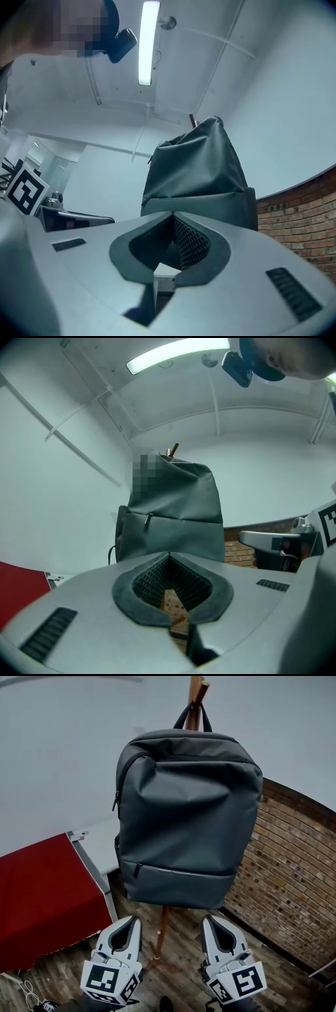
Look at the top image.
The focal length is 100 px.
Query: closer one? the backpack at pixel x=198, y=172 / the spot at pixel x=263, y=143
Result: The backpack at pixel x=198, y=172
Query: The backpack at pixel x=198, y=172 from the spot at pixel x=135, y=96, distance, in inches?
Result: 100.0 inches
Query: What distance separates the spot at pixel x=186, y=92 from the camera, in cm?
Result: 162.0 centimeters
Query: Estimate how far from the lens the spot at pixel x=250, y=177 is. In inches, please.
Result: 35.1 inches
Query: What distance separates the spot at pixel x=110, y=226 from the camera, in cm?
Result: 6.5 centimeters
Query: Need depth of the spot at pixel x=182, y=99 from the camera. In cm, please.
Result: 175.8 centimeters
